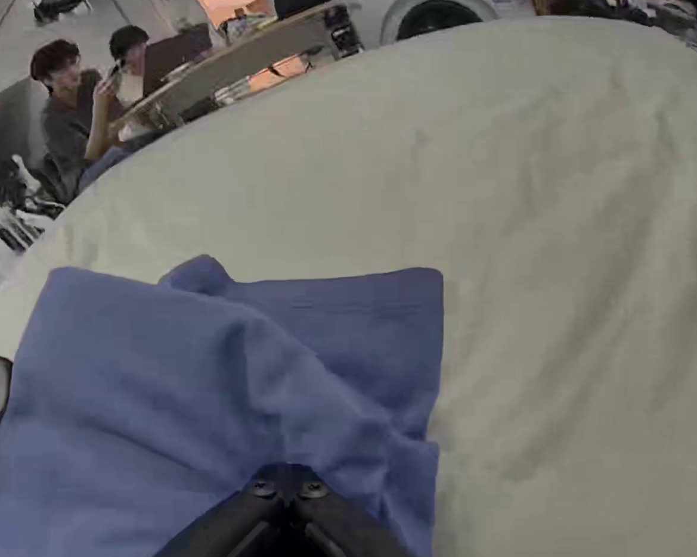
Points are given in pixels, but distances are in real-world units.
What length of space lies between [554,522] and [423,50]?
2.278ft

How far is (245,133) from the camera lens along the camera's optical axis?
47.7 cm

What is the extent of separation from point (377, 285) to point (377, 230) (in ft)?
0.147

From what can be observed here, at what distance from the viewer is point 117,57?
50.67 inches

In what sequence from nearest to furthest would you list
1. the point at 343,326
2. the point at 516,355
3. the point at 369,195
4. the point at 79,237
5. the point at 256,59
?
the point at 516,355 < the point at 343,326 < the point at 369,195 < the point at 79,237 < the point at 256,59

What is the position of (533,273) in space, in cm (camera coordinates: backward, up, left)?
(-13.2, 0.4, -7.9)

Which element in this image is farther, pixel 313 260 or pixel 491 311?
pixel 313 260

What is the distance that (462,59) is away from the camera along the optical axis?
0.420 meters

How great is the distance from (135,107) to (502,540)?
147.9cm

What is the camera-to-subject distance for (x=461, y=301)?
0.443ft

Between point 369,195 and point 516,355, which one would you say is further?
point 369,195

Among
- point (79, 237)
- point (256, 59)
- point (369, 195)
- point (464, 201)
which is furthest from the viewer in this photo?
point (256, 59)

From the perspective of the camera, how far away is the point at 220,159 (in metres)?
0.412

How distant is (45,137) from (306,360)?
1.805 metres

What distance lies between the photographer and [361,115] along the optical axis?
33.9 cm

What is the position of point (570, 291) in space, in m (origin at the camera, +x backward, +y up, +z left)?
(-0.120, -0.002, -0.090)

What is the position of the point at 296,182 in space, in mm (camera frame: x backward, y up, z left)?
(-266, 78, 40)

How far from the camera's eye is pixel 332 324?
0.467 feet

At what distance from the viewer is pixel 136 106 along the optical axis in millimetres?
1029

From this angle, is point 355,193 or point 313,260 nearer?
point 313,260

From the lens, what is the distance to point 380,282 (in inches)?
5.95

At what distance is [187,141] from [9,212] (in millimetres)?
2820

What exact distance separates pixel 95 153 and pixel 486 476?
5.384 feet
